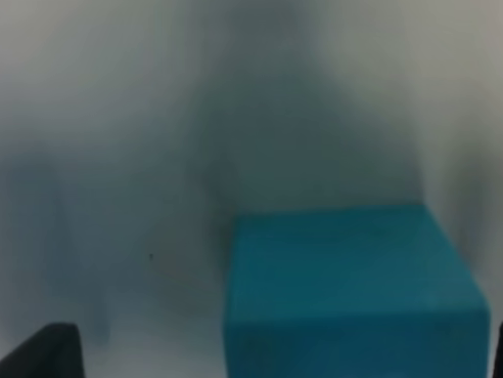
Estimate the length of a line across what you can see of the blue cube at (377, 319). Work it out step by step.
Real span ≈ 4.3 cm
Endpoints: (225, 319), (489, 319)
Span in the image = 489 - 225 = 264 px
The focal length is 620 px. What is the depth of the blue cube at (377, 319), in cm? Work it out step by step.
Depth = focal length · real span / span in the image = 620 · 4.3 / 264 = 10.1 cm
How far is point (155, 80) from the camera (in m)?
0.128
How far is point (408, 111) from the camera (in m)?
0.130
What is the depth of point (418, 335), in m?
0.099
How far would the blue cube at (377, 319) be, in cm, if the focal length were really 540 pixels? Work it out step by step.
Depth = focal length · real span / span in the image = 540 · 4.3 / 264 = 8.8 cm
